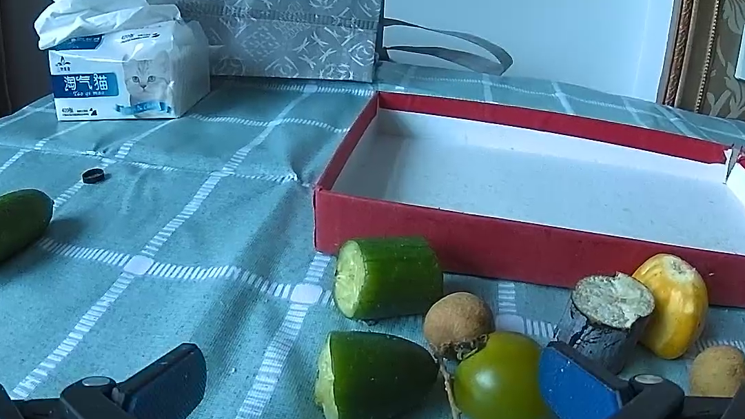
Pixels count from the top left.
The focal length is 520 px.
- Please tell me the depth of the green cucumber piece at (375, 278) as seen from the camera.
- approximately 20.0 centimeters
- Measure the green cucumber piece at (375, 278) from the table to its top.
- approximately 3.1 centimeters
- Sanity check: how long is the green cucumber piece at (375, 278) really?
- approximately 4.5 centimeters
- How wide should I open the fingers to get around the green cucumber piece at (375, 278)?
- approximately 3.2 centimeters
